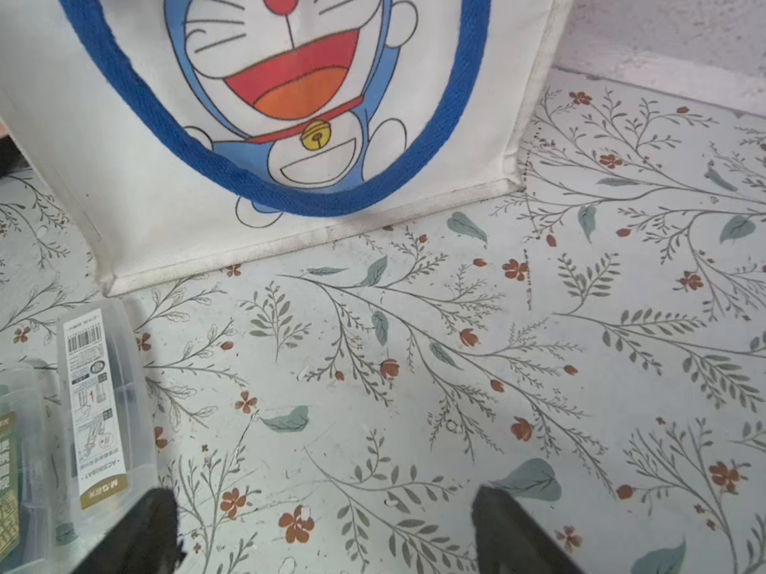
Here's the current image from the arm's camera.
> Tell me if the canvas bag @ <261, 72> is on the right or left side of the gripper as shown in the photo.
Left
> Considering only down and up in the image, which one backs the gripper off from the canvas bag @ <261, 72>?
Down
